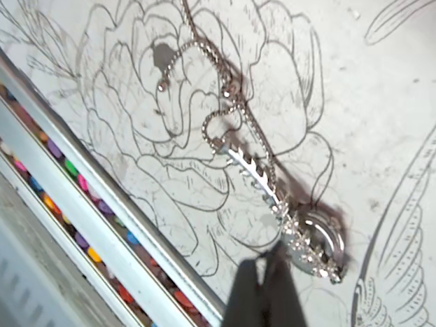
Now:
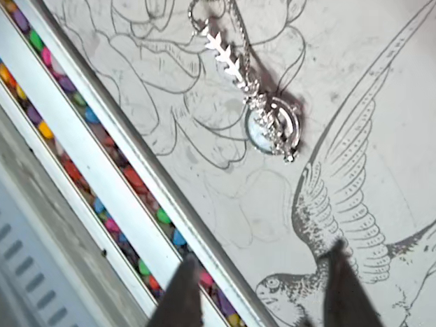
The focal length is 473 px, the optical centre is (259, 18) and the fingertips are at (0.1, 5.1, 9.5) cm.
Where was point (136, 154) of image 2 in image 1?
[181, 275]
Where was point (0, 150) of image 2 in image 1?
[56, 280]
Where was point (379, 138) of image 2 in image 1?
[434, 249]
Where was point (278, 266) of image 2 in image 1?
out of view
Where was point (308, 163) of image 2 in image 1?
[359, 279]
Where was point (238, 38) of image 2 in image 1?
[261, 150]
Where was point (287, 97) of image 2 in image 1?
[323, 209]
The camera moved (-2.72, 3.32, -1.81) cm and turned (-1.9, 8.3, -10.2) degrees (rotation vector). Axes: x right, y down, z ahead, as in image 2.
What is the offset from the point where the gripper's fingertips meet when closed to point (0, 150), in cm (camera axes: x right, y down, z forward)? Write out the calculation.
Match in image 1: (56, 280)
Lens distortion: small, but non-square pixels can throw off triangulation
Estimated depth ≈ 26.8 cm
Right of the camera ≈ -14.7 cm
Down from the camera ≈ 7.0 cm
Offset = (right, down, depth) − fingertips = (-14.7, 7.0, 26.8) − (0.1, 5.1, 9.5) = (-14.8, 1.9, 17.3) cm
Would closing now pinch that exact spot? no
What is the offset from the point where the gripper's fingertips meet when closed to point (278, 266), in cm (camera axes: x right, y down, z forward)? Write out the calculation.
Match in image 1: out of view, so can't triangulate
Estimated depth ≈ 22.6 cm
Right of the camera ≈ 0.9 cm
Down from the camera ≈ 11.1 cm
Offset = (right, down, depth) − fingertips = (0.9, 11.1, 22.6) − (0.1, 5.1, 9.5) = (0.8, 6.0, 13.1) cm
Would closing now pinch that exact spot? no
